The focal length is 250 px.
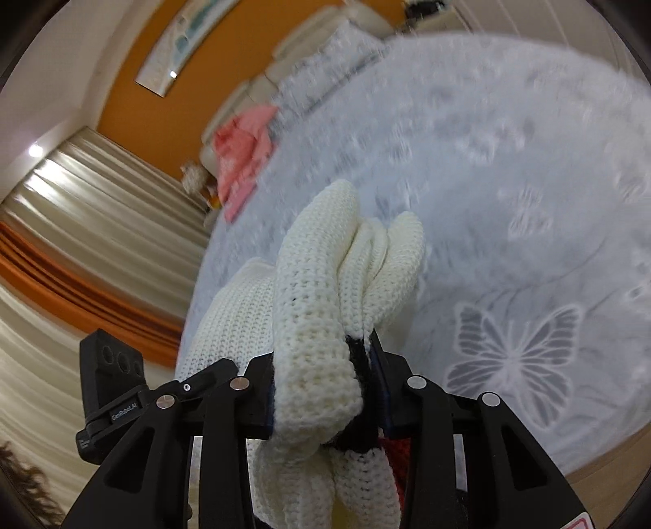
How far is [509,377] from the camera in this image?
17.5 centimetres

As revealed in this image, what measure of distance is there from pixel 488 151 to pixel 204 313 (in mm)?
1019

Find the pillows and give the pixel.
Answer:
(325, 52)

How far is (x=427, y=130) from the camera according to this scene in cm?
42.0

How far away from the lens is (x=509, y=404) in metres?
0.162

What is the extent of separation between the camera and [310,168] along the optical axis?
0.765 metres

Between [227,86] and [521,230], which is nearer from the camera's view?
[521,230]

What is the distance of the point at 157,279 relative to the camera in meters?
1.610

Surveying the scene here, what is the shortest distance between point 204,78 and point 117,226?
4.584ft

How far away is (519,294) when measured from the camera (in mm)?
200

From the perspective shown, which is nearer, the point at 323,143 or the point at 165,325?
the point at 323,143

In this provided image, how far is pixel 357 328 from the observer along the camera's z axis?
11.8 centimetres

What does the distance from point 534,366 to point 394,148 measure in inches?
18.60

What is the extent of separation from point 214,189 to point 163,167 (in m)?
0.681

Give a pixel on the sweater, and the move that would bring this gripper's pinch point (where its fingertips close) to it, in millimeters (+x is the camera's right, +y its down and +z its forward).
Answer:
(322,326), offset (-3, -15, -26)

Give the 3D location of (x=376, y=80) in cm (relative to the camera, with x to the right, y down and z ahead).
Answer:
(20.0, -77.7, 77.9)

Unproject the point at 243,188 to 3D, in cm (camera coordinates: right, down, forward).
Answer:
(-45.4, -46.9, 128.0)

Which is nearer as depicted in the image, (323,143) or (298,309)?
(298,309)

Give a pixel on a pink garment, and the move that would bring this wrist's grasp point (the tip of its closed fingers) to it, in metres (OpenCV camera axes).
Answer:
(243,155), offset (-0.515, -0.775, 1.259)

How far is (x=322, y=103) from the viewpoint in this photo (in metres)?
1.163
